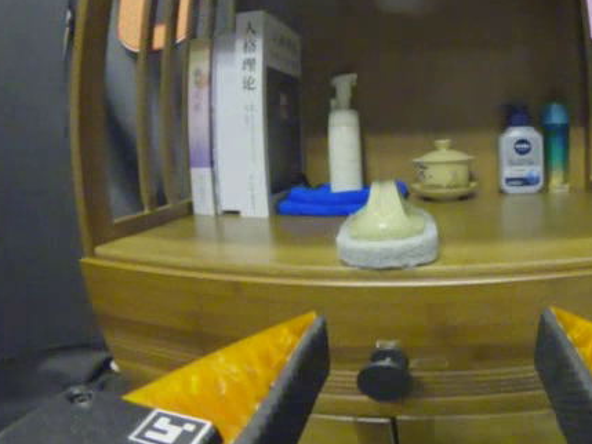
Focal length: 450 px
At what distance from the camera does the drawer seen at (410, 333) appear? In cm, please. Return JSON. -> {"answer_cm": 29.3}
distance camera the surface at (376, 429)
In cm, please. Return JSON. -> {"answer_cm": 32.6}
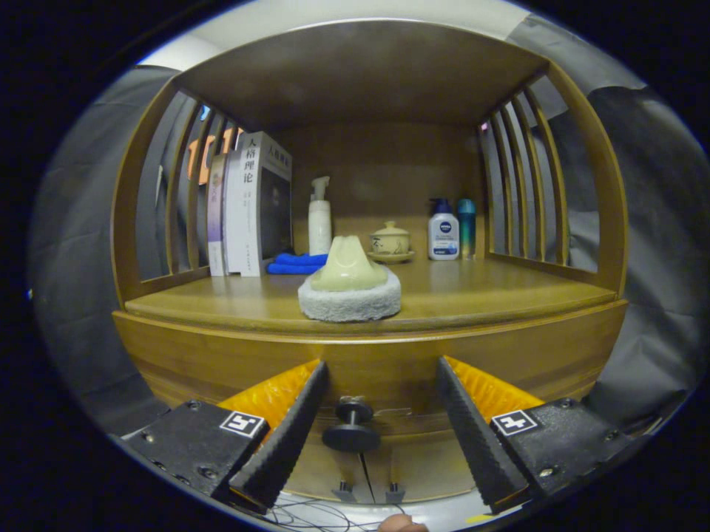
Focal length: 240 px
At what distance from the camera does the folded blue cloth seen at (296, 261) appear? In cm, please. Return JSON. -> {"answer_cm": 34.9}
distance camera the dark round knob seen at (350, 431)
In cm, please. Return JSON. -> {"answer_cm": 9.8}
